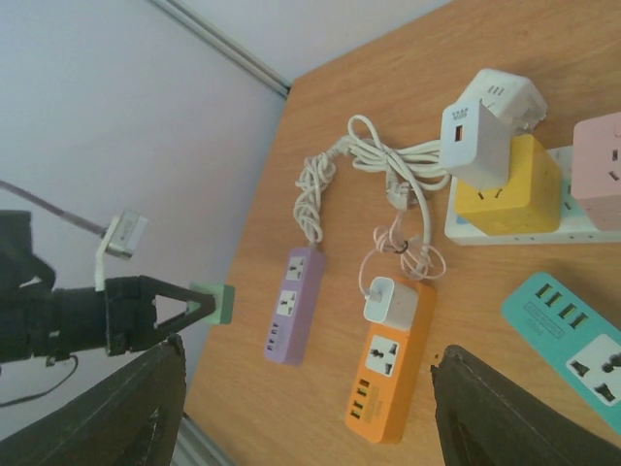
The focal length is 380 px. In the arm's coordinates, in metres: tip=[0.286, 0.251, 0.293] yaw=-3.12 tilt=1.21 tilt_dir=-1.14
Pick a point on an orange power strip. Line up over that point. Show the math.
Orange power strip: at (378, 408)
Spot straight below the gripper: (614, 439)
Error right in the picture: about -0.170 m
Error up in the picture: about 0.035 m
Picture right, in the arm's axes = (cos(yaw), sin(yaw)) = (cos(-3.12), sin(-3.12)) = (-1.000, -0.022)
Picture up, in the arm's axes = (-sin(yaw), cos(yaw)) = (0.022, -1.000)
Move = error right * picture right + error up * picture up = -0.170 * (-1.000, -0.022) + 0.035 * (0.022, -1.000) = (0.171, -0.031) m
Goal = tip + move = (0.286, 0.251) + (0.171, -0.031) = (0.457, 0.220) m
Length of the move = sqrt(0.171^2 + (-0.031)^2) = 0.174 m
Lined up already (within 0.02 m)? 0.174 >= 0.02, so no
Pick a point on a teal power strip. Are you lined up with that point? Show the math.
Teal power strip: at (574, 339)
Spot straight below the gripper: (614, 439)
Error right in the picture: about 0.007 m (measured in the arm's xy plane; from this camera angle, the point appears left of the landing spot)
Error up in the picture: about 0.060 m
Picture right, in the arm's axes = (cos(yaw), sin(yaw)) = (cos(-3.12), sin(-3.12)) = (-1.000, -0.022)
Picture up, in the arm's axes = (-sin(yaw), cos(yaw)) = (0.022, -1.000)
Move = error right * picture right + error up * picture up = 0.007 * (-1.000, -0.022) + 0.060 * (0.022, -1.000) = (-0.006, -0.060) m
Goal = tip + move = (0.286, 0.251) + (-0.006, -0.060) = (0.280, 0.191) m
Length of the move = sqrt((-0.006)^2 + (-0.060)^2) = 0.060 m
Lined up (within 0.02 m)? 0.060 >= 0.02, so no
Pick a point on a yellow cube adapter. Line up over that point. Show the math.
Yellow cube adapter: at (522, 208)
Spot straight below the gripper: (614, 439)
Error right in the picture: about 0.017 m (measured in the arm's xy plane; from this camera angle, the point appears left of the landing spot)
Error up in the picture: about 0.140 m
Picture right, in the arm's axes = (cos(yaw), sin(yaw)) = (cos(-3.12), sin(-3.12)) = (-1.000, -0.022)
Picture up, in the arm's axes = (-sin(yaw), cos(yaw)) = (0.022, -1.000)
Move = error right * picture right + error up * picture up = 0.017 * (-1.000, -0.022) + 0.140 * (0.022, -1.000) = (-0.014, -0.140) m
Goal = tip + move = (0.286, 0.251) + (-0.014, -0.140) = (0.272, 0.111) m
Length of the move = sqrt((-0.014)^2 + (-0.140)^2) = 0.141 m
Lined up already (within 0.02 m)? 0.141 >= 0.02, so no
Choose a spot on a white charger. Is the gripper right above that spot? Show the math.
White charger: at (391, 303)
Spot straight below the gripper: (614, 439)
Error right in the picture: about -0.115 m
Error up in the picture: about 0.113 m
Picture right, in the arm's axes = (cos(yaw), sin(yaw)) = (cos(-3.12), sin(-3.12)) = (-1.000, -0.022)
Picture up, in the arm's axes = (-sin(yaw), cos(yaw)) = (0.022, -1.000)
Move = error right * picture right + error up * picture up = -0.115 * (-1.000, -0.022) + 0.113 * (0.022, -1.000) = (0.117, -0.110) m
Goal = tip + move = (0.286, 0.251) + (0.117, -0.110) = (0.403, 0.141) m
Length of the move = sqrt(0.117^2 + (-0.110)^2) = 0.161 m
Lined up (within 0.02 m)? 0.161 >= 0.02, so no
